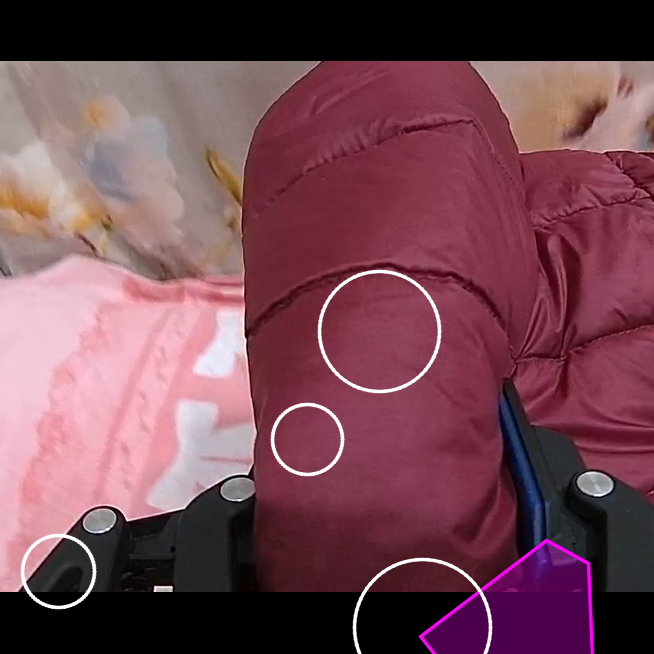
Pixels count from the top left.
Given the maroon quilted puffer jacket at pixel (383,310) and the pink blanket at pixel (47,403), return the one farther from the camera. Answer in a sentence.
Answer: Seen from the camera, of the maroon quilted puffer jacket at pixel (383,310) and the pink blanket at pixel (47,403) the further one is the pink blanket.
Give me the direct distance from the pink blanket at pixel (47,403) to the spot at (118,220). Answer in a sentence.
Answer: The vector from the pink blanket at pixel (47,403) to the spot at (118,220) has a length of 22 cm.
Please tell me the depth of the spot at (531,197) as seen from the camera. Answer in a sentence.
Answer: The spot at (531,197) lies at roughly 15 cm from the camera.
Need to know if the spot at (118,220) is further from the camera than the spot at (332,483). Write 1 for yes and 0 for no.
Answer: 1
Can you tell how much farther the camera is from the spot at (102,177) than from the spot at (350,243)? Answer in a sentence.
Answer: Relative to the spot at (350,243), the spot at (102,177) is further back by 36 cm.
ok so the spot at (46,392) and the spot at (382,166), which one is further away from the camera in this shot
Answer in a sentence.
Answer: Of the two, the spot at (46,392) and the spot at (382,166), the farther is the spot at (46,392).
